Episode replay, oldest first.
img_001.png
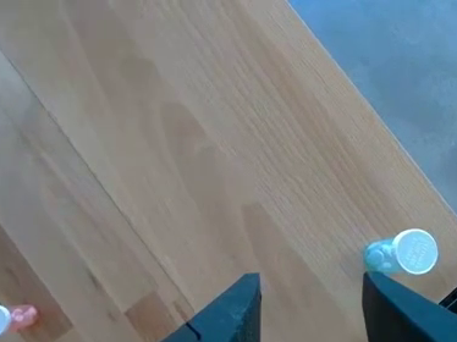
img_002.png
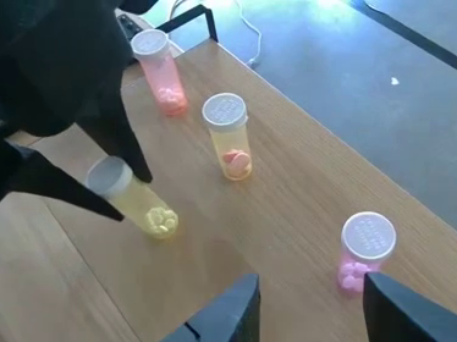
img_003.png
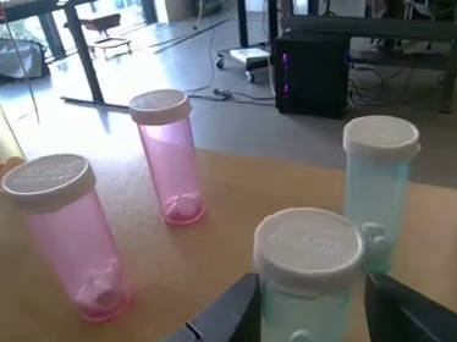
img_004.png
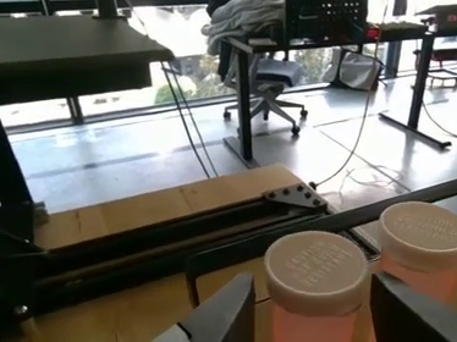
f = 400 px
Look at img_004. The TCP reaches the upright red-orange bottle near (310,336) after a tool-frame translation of 0.3 cm to the left, 0.8 cm down and 1.0 cm back.
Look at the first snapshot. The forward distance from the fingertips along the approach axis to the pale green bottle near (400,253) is 11.0 cm.
